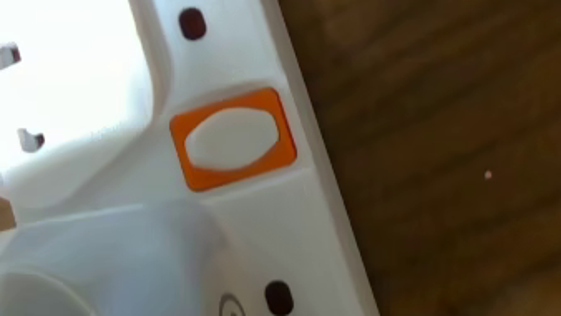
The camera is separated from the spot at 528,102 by 11.2 cm.
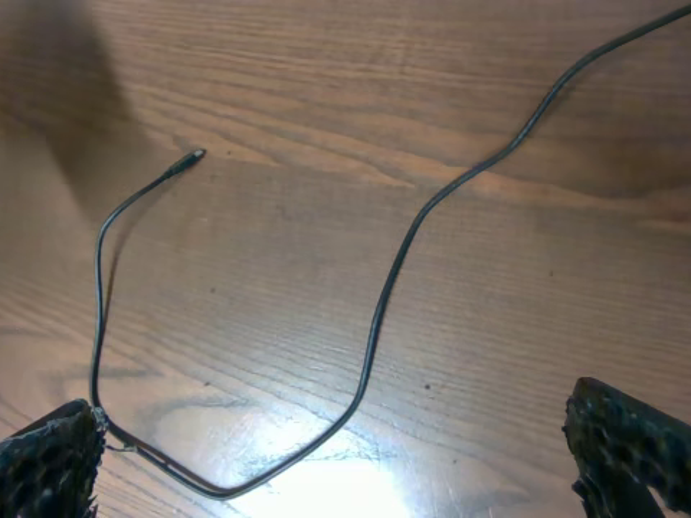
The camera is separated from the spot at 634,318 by 29.4 cm.
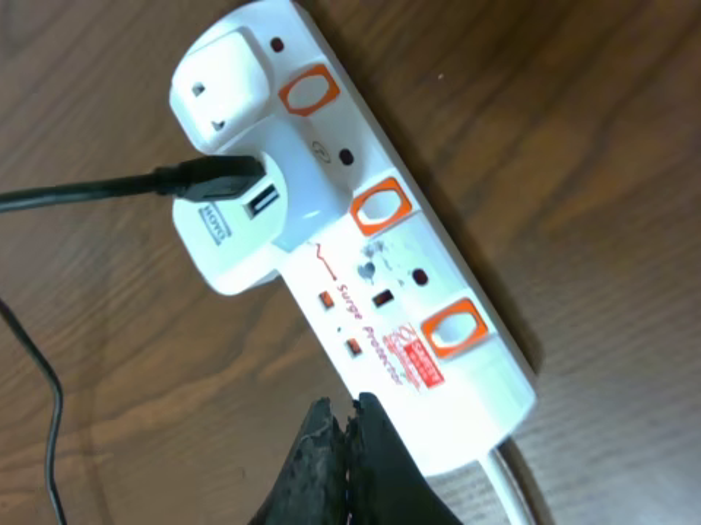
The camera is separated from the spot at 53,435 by 32.3 cm.
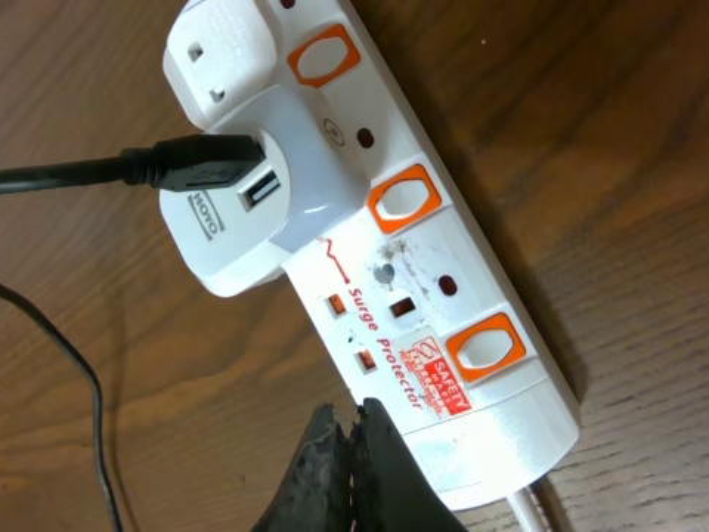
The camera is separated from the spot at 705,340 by 15.0 cm.
